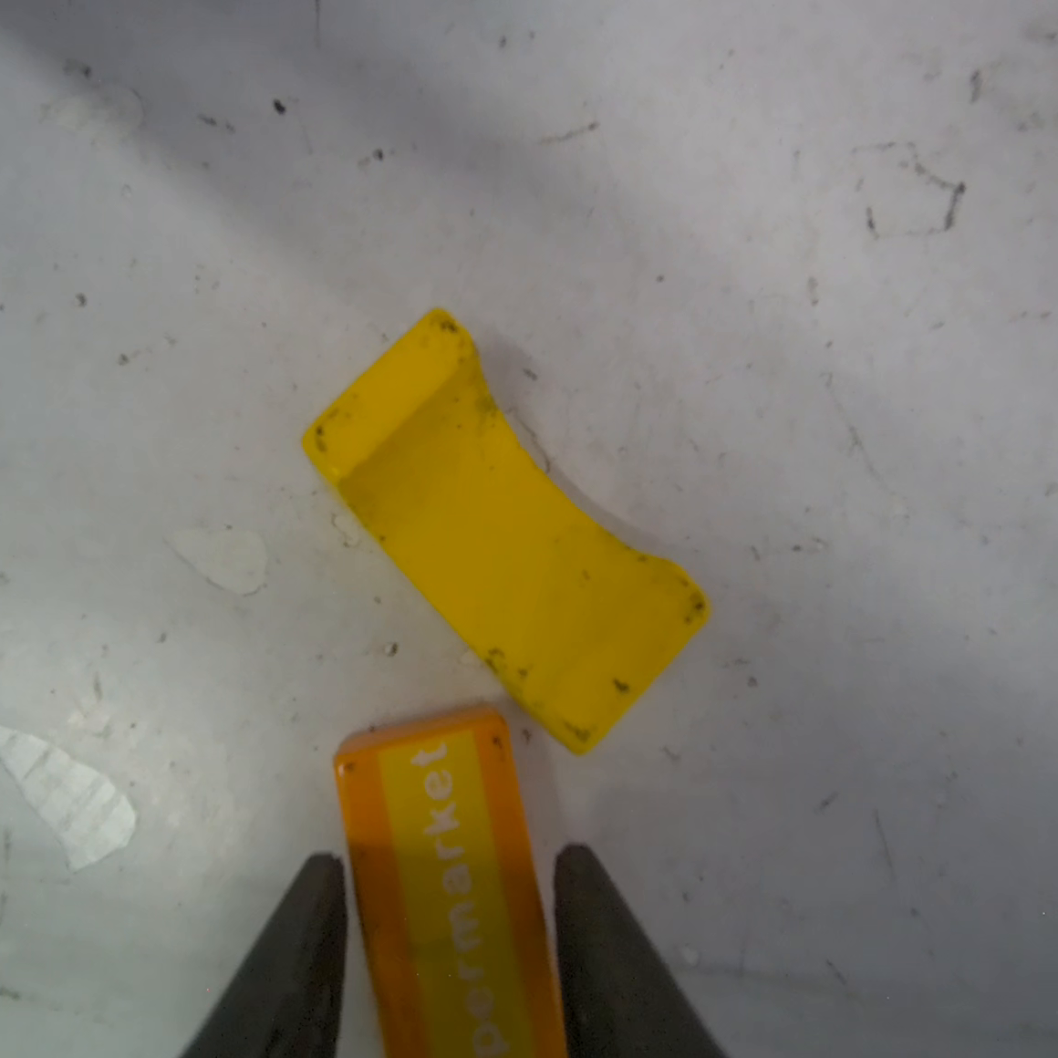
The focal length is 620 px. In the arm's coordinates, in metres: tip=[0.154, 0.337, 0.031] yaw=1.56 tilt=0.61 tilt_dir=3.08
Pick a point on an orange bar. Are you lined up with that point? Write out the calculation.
Orange bar: pixel (437, 786)
Where the gripper would land if it went straight down: (436, 875)
Gap right in the image ≈ 0.000 m
Gap up in the image ≈ 0.013 m
Image right, in the arm's axes = (cos(yaw), sin(yaw)) = (cos(1.56), sin(1.56)) = (0.011, 1.000)
Image up, in the arm's axes = (-sin(yaw), cos(yaw)) = (-1.000, 0.011)
Move = gap right × image right + gap up × image up = 0.000 × (0.011, 1.000) + 0.013 × (-1.000, 0.011) = (-0.013, 0.000) m
New position = tip + move = (0.154, 0.337) + (-0.013, 0.000) = (0.141, 0.337) m
Length of the move = √((-0.013)² + 0.000²) = 0.013 m
Lined up (within 0.02 m)? 0.013 < 0.02, so yes
